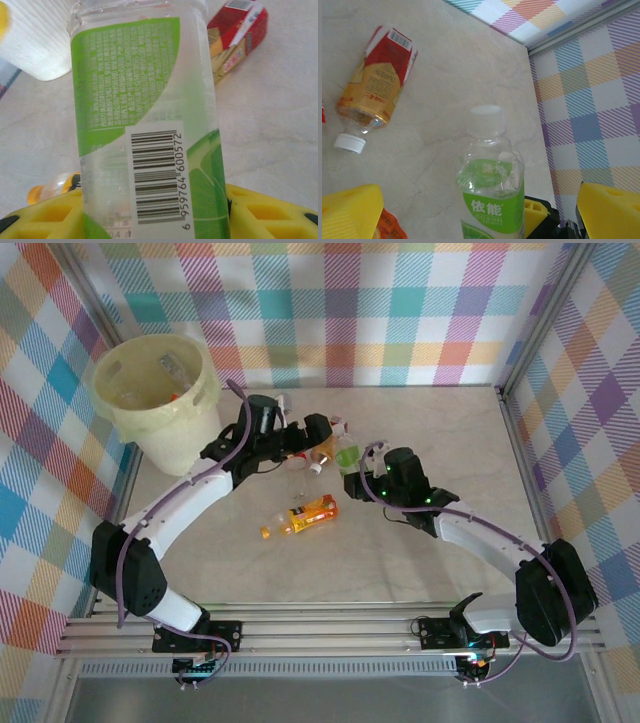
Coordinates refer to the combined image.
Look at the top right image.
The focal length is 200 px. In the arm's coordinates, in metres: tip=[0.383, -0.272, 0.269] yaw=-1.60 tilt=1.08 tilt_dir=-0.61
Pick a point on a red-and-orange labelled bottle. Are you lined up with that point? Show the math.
Red-and-orange labelled bottle: at (374, 84)
Where the gripper would land if lowered vertically: (343, 196)
Error right in the image ~ -0.010 m, after correcting for the viewing angle (in raw pixels, the point is right of the landing spot)
Error up in the image ~ 0.133 m
Image right, in the arm's axes = (cos(yaw), sin(yaw)) = (cos(-1.60), sin(-1.60)) = (-0.029, -1.000)
Image up, in the arm's axes = (-sin(yaw), cos(yaw)) = (1.000, -0.029)
Move = error right * image right + error up * image up = -0.010 * (-0.029, -1.000) + 0.133 * (1.000, -0.029) = (0.133, 0.006) m
Goal = tip + move = (0.383, -0.272) + (0.133, 0.006) = (0.516, -0.266) m
Length of the move = sqrt(0.133**2 + 0.006**2) = 0.133 m
Lined up (within 0.02 m)? 0.133 >= 0.02, so no
